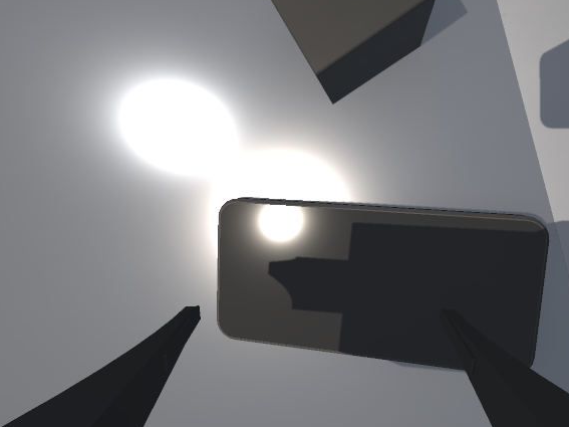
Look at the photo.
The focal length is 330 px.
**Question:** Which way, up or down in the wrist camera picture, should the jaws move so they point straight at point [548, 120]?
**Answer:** up

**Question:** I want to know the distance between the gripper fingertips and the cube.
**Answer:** 9.9 cm

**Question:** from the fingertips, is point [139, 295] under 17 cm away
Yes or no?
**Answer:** yes

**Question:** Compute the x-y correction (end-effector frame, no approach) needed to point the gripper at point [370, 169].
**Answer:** right by 2.4 cm, up by 4.3 cm

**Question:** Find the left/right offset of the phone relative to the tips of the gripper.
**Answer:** right by 2.7 cm

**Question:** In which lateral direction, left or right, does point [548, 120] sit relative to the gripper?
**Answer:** right

